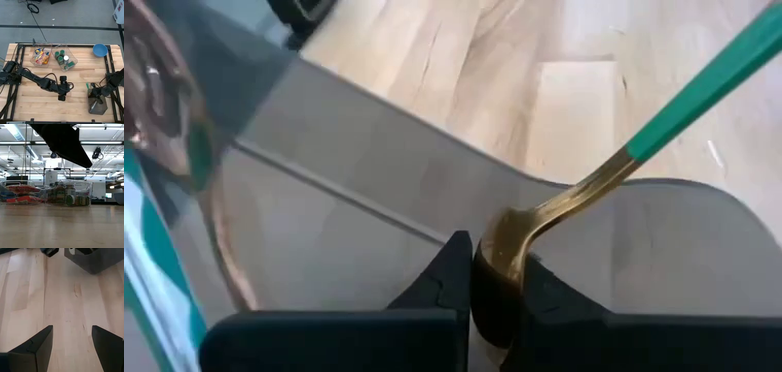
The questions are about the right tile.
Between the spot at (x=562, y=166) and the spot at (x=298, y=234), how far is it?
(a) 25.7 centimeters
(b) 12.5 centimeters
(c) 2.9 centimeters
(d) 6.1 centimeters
b
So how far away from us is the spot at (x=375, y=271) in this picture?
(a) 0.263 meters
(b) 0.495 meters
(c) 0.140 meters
c
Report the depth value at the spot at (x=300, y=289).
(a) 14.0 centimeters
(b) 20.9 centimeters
a
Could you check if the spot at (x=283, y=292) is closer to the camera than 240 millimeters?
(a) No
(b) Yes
b
